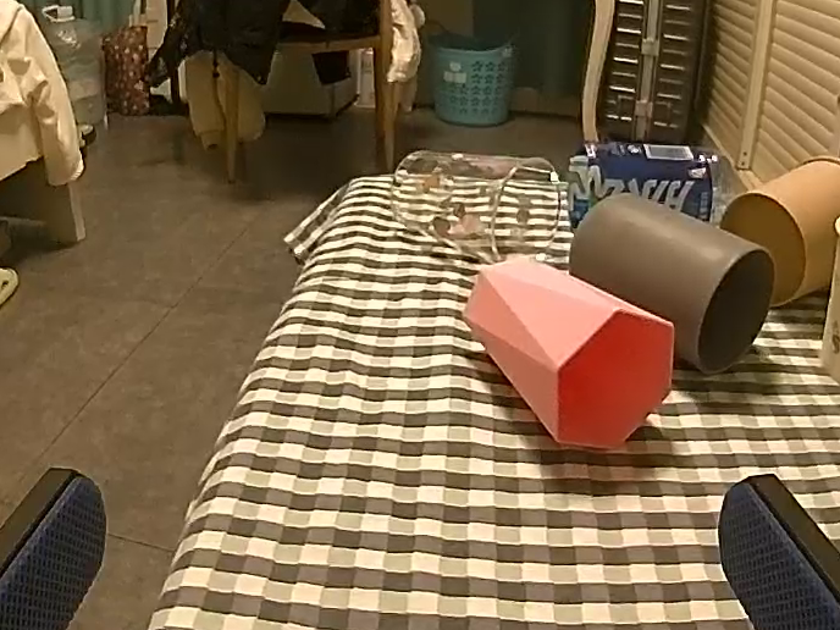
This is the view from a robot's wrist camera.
Before I do anything, I need to know how wide the pink hexagonal cup at (x=582, y=357) is. (in mm) 57 millimeters.
Is the pink hexagonal cup at (x=582, y=357) farther from the camera than the brown paper cup at (x=792, y=214), or is it the other way around? The brown paper cup.
